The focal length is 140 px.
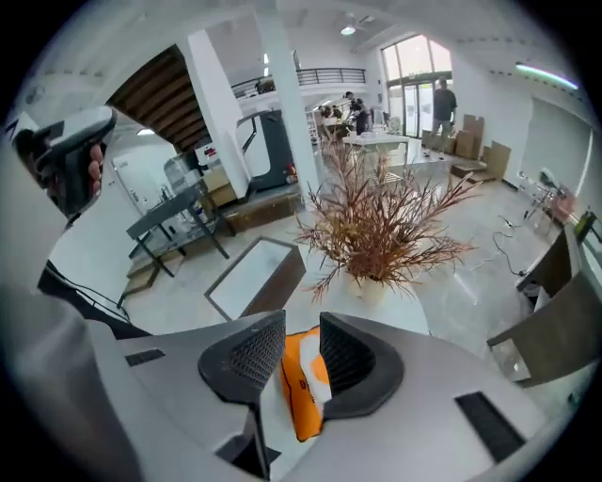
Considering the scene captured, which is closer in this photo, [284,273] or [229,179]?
[284,273]

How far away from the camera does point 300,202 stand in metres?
1.781

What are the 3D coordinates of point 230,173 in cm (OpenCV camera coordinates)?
(-90.8, -88.5, 159.1)

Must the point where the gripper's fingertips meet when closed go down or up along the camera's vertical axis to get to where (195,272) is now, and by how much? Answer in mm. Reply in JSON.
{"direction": "down", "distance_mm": 313}

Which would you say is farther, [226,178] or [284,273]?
[226,178]

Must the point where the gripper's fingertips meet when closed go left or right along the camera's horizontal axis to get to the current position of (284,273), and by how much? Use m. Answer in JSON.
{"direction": "left", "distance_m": 0.029}

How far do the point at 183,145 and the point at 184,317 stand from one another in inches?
133.79

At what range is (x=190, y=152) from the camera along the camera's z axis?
6.239 ft

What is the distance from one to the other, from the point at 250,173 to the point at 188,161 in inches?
51.30

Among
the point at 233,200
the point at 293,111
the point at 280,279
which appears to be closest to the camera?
the point at 280,279

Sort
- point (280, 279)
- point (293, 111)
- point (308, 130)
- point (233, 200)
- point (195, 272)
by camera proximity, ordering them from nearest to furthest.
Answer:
point (280, 279) < point (293, 111) < point (308, 130) < point (195, 272) < point (233, 200)

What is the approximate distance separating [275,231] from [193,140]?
2.897 m

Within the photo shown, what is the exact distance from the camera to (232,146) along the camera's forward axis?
1693 mm

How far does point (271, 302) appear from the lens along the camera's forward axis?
26.8 centimetres

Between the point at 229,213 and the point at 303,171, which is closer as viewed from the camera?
the point at 303,171

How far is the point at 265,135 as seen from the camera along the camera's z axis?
1519mm

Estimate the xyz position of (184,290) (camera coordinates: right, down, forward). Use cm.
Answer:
(-136.3, 55.2, 132.4)

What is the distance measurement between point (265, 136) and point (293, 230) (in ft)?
4.183

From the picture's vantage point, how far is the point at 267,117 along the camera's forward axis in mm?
1383

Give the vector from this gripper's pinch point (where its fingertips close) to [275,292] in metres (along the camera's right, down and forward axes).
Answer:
(-0.046, 0.045, 0.163)

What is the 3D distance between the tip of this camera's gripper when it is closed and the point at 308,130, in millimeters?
1771

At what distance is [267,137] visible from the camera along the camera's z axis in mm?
1545

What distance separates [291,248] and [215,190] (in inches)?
74.21

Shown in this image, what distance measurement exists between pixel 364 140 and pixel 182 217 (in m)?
2.350

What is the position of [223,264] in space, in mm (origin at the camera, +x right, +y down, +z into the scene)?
(-898, 241, 1485)

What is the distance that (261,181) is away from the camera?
1.905m

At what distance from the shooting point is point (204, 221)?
1.580 m
